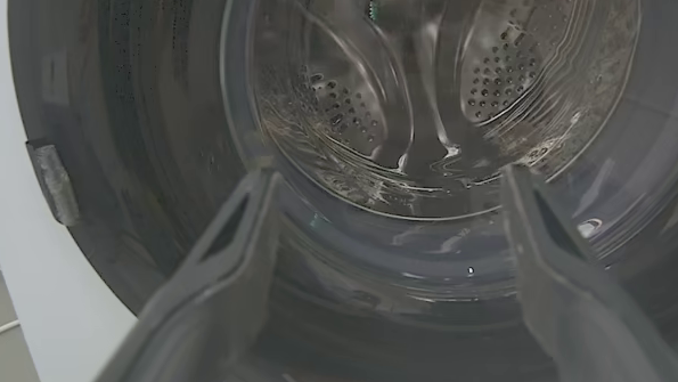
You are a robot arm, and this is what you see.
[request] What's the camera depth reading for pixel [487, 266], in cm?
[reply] about 41.5 centimeters
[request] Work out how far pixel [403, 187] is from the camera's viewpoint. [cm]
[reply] about 42.5 centimeters
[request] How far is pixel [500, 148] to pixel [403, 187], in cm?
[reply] about 7.9 centimeters
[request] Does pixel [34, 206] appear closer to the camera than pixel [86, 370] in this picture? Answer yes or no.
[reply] yes
